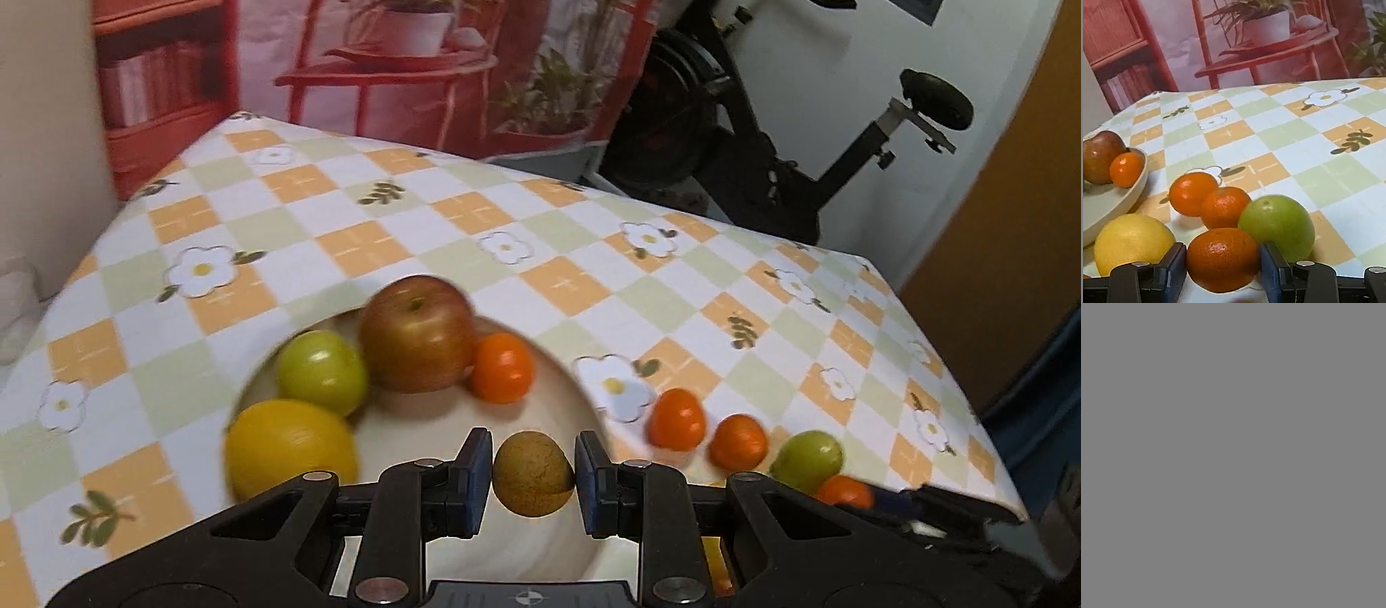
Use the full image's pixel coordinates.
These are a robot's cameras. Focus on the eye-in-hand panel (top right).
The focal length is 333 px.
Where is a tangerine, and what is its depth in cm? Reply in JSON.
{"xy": [1223, 259], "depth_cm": 13.4}
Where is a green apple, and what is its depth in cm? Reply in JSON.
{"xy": [1277, 221], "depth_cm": 17.8}
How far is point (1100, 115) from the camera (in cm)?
125.3
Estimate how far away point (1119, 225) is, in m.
0.20
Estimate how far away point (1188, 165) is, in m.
0.37
